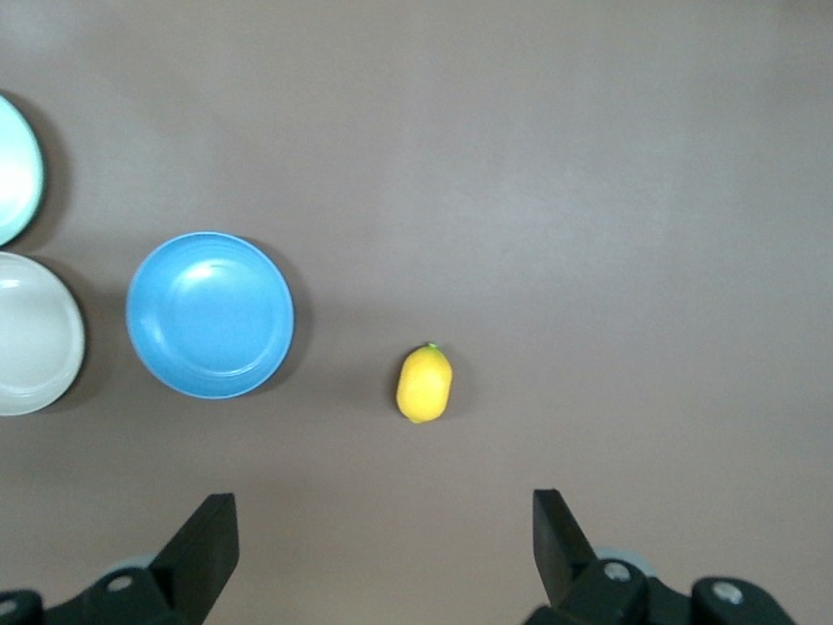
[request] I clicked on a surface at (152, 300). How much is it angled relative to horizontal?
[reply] About 23 deg.
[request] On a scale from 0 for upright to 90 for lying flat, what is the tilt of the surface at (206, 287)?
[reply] About 89 deg.
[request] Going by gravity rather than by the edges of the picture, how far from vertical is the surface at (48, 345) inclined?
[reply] About 89 deg.
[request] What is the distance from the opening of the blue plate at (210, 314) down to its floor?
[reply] About 1.6 cm.
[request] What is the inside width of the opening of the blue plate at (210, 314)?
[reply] About 18.9 cm.
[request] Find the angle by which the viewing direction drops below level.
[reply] About 83 deg.
